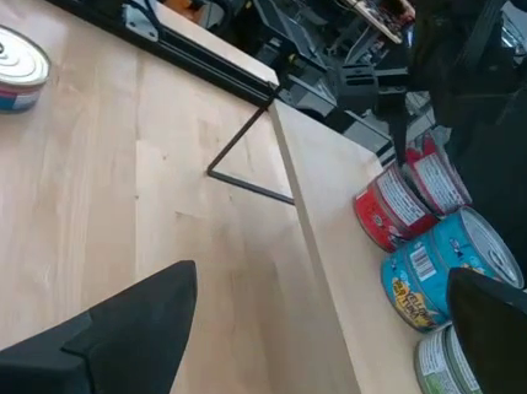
Prompt: Taking x to grow rightward, would the offset dx = x_object - x_centre for the red-sided tin near (394, 216) be positive or negative?
A: negative
B: positive
Response: B

Prompt: If the camera pans right, does the red-sided tin near (394, 216) leave the frame later or earlier than whatever is at the centre right now?
A: earlier
B: later
Response: B

